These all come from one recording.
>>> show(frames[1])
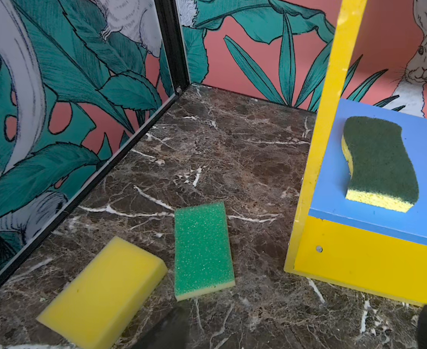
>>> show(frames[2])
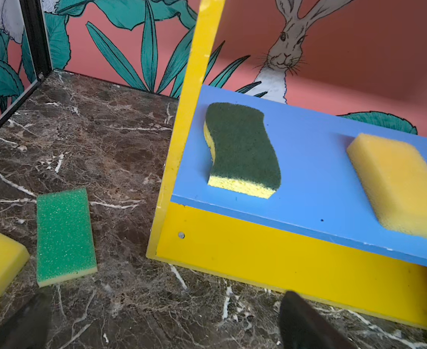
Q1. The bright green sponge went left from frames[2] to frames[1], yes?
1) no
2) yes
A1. 1

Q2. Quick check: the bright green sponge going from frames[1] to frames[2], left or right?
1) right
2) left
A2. 2

